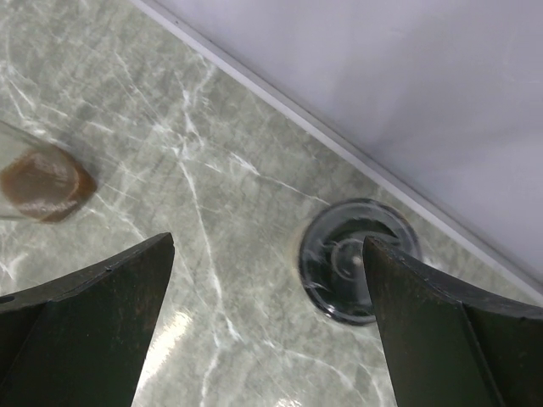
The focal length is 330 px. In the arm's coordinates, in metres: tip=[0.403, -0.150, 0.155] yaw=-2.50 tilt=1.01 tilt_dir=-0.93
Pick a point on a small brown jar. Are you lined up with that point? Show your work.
Small brown jar: at (41, 182)
Spot straight below the gripper: (272, 245)
Gap right in the image ≈ -0.177 m
Gap up in the image ≈ 0.047 m
Image right, in the arm's axes = (cos(yaw), sin(yaw)) = (cos(-2.50), sin(-2.50)) = (-0.801, -0.598)
Image up, in the arm's axes = (-sin(yaw), cos(yaw)) = (0.598, -0.801)
Move = gap right × image right + gap up × image up = -0.177 × (-0.801, -0.598) + 0.047 × (0.598, -0.801) = (0.170, 0.068) m
Goal = tip + move = (0.403, -0.150) + (0.170, 0.068) = (0.573, -0.082) m
Length of the move = √(0.170² + 0.068²) = 0.183 m
Lined up (within 0.02 m)? 0.183 ≥ 0.02, so no
